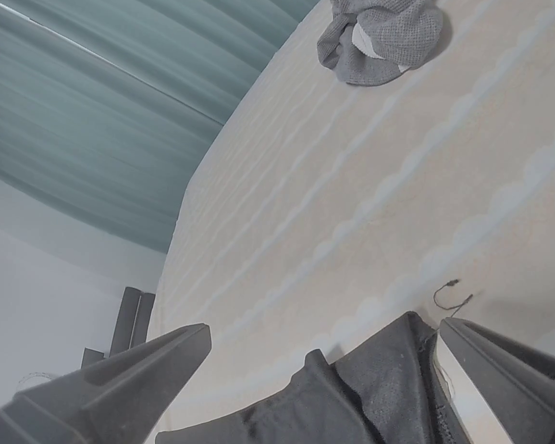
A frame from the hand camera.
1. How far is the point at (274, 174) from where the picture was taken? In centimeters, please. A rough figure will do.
Somewhere near 40 centimeters.
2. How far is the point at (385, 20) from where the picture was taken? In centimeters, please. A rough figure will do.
Somewhere near 19 centimeters.
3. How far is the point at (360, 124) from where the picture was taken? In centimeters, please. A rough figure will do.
Somewhere near 25 centimeters.
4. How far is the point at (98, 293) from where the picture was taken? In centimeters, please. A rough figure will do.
Somewhere near 205 centimeters.
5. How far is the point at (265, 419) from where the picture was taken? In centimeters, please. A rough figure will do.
Somewhere near 21 centimeters.
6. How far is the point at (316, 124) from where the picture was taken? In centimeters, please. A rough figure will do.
Somewhere near 34 centimeters.
